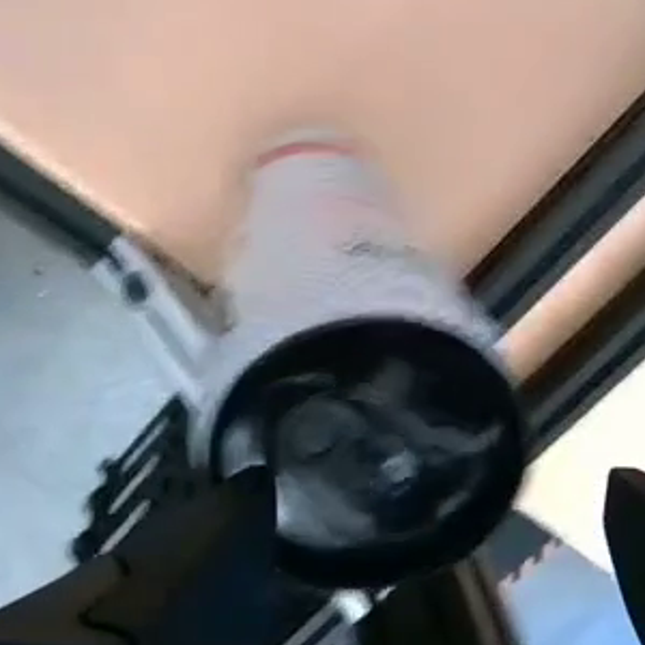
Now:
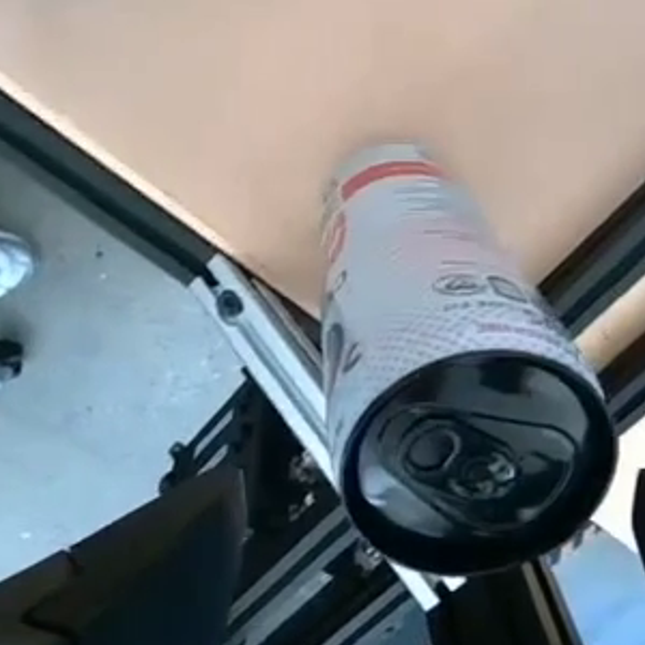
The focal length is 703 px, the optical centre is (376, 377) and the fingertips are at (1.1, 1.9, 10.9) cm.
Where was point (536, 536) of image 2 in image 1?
[445, 539]
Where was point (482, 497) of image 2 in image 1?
[381, 496]
